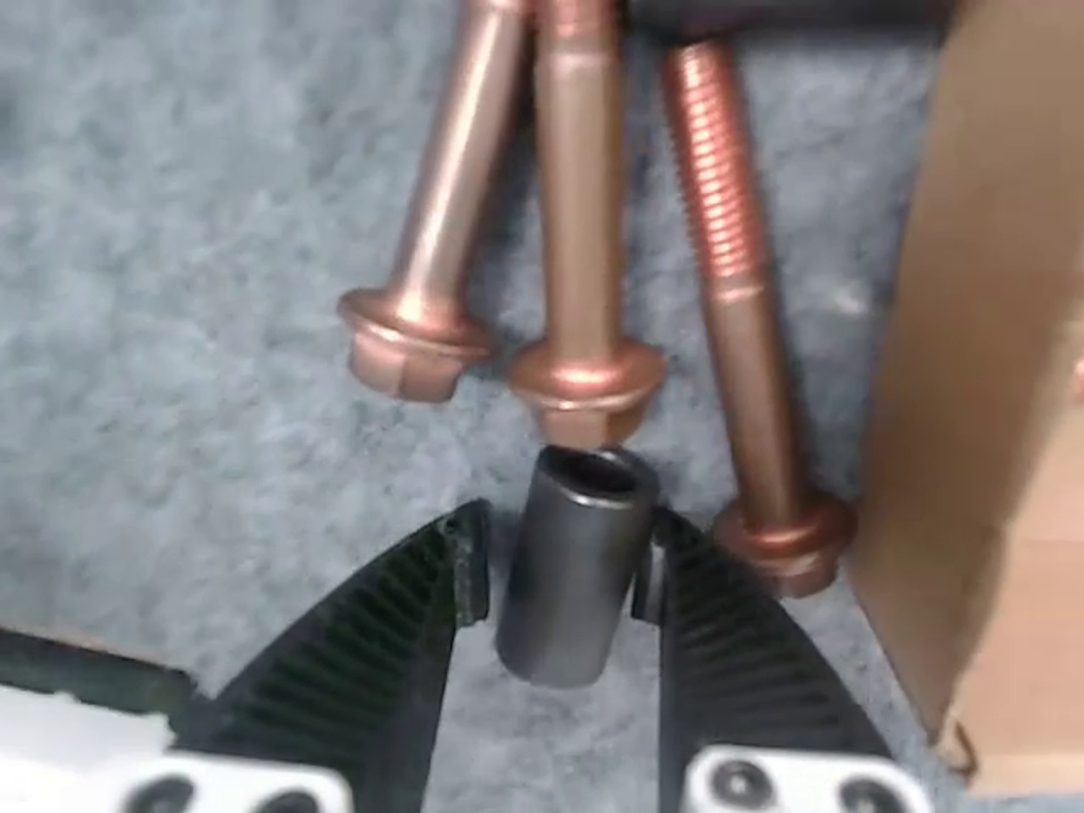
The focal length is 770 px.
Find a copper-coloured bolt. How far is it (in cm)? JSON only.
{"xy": [785, 525], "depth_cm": 12.7}
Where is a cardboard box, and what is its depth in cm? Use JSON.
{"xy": [969, 549], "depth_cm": 8.9}
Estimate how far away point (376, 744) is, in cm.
8.2
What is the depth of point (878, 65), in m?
0.108
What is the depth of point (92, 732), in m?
0.144
